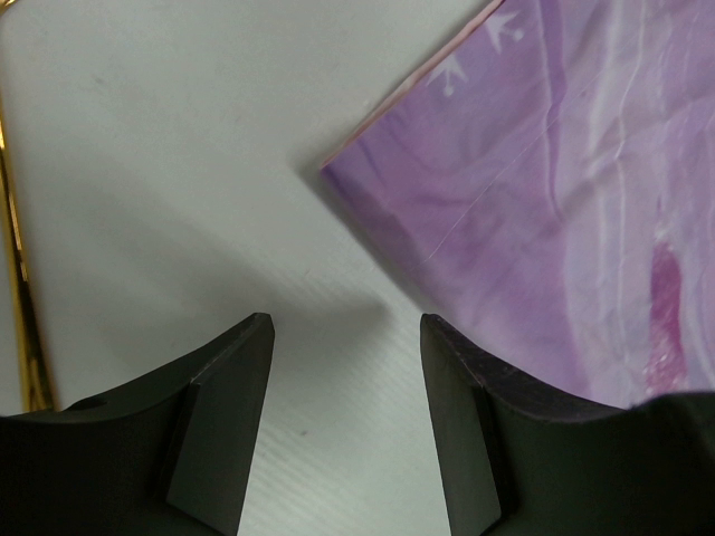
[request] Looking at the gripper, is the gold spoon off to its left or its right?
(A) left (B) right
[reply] (A)
